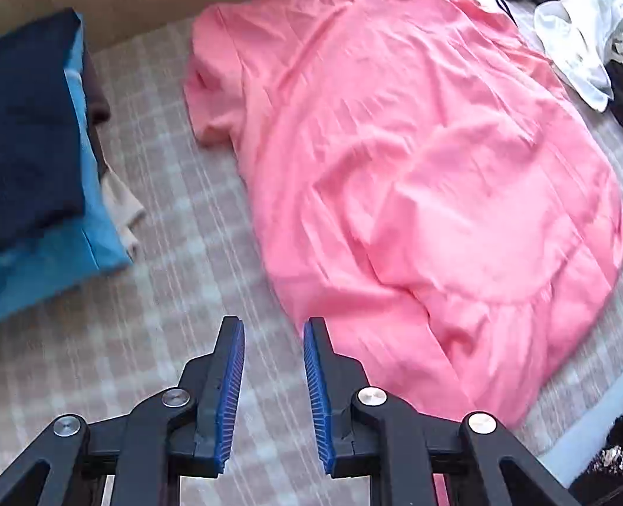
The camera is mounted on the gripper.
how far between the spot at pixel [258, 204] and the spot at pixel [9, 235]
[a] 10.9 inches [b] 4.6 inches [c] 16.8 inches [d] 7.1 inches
d

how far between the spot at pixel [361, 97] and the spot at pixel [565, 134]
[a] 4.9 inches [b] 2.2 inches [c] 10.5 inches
c

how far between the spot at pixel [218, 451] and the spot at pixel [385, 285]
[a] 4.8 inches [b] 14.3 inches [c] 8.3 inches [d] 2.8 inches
c

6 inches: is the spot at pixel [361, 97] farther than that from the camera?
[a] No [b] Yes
b

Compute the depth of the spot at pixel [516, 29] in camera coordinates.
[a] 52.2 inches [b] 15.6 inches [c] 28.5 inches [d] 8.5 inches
b

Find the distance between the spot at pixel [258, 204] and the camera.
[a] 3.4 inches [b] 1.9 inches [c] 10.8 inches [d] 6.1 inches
c

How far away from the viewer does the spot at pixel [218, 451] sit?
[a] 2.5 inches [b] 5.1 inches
a

